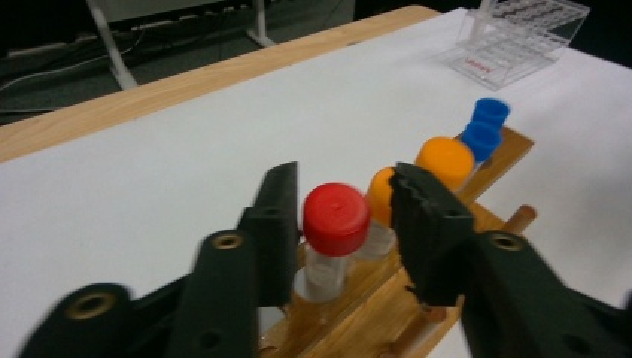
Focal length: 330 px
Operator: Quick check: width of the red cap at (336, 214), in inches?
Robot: 0.7 inches.
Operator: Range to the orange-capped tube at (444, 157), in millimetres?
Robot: 125 millimetres.
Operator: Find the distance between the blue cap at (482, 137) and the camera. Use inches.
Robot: 5.7 inches.
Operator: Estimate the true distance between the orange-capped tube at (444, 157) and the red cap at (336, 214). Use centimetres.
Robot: 6.2 centimetres.
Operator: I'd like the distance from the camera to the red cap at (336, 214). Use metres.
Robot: 0.085 metres.
